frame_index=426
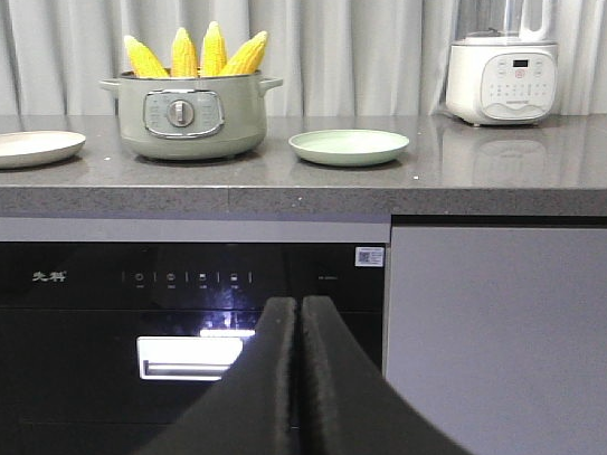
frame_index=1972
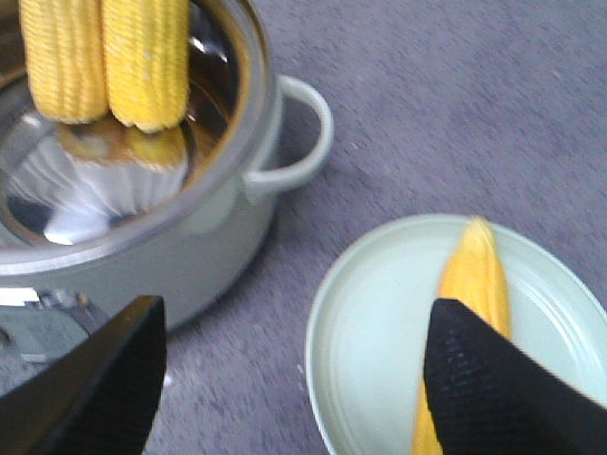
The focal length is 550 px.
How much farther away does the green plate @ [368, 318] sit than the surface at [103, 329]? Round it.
Roughly 27 cm farther from the camera.

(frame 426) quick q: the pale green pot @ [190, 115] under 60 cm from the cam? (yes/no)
No.

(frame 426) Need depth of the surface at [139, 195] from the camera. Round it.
Its depth is about 77 cm.

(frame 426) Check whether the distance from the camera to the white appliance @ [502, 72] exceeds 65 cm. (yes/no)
Yes.

